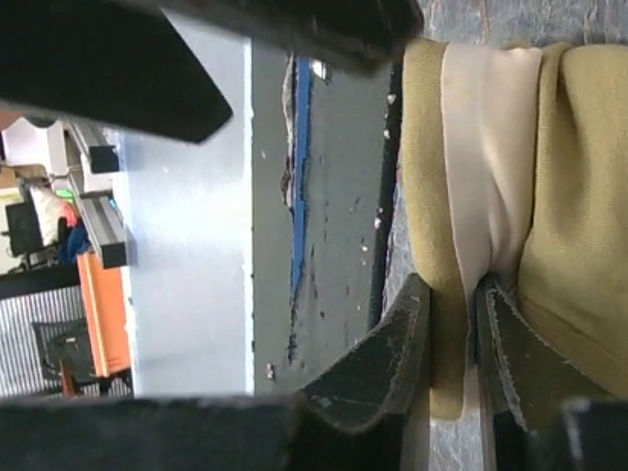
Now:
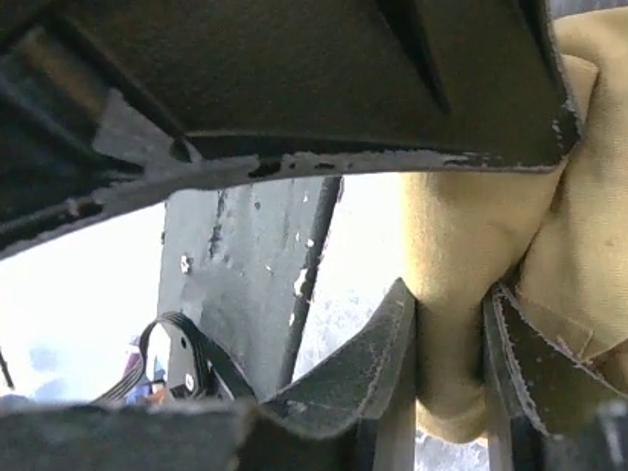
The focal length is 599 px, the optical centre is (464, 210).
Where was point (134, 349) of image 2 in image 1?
hidden
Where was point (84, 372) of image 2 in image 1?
out of view
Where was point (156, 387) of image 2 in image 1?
out of view
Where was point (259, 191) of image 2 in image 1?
[323, 301]
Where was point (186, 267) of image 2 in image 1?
[271, 374]
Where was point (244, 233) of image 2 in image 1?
[314, 341]
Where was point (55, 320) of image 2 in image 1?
hidden
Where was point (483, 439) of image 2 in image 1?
out of view
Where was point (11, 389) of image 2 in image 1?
out of view
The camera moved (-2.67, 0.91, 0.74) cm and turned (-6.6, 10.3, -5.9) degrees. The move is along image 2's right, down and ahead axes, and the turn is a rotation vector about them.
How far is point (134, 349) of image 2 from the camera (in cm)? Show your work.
In image 1: hidden, so can't triangulate
Depth by eye ≈ 36.2 cm
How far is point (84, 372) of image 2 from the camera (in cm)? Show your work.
In image 1: out of view, so can't triangulate
Depth by eye ≈ 45.9 cm
